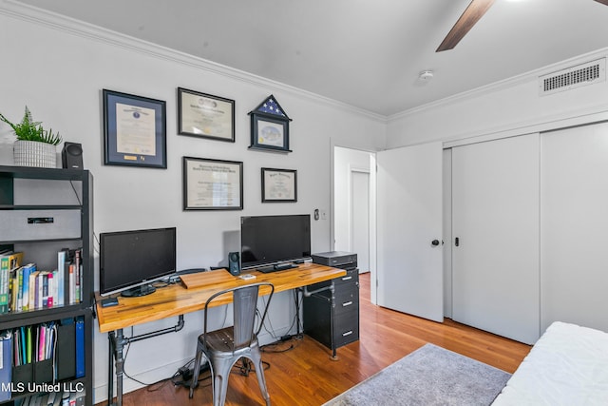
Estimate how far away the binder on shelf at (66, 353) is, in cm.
163.1
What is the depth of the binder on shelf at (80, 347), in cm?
166.2
